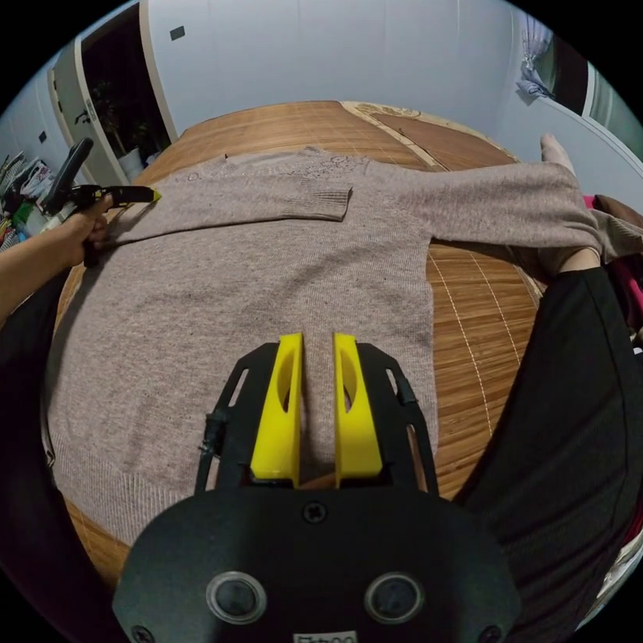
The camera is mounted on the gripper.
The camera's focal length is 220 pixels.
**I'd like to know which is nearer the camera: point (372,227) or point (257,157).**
Point (372,227)

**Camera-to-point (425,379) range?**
Roughly 171 millimetres

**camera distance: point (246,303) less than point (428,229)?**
Yes

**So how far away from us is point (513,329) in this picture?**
Roughly 199 millimetres

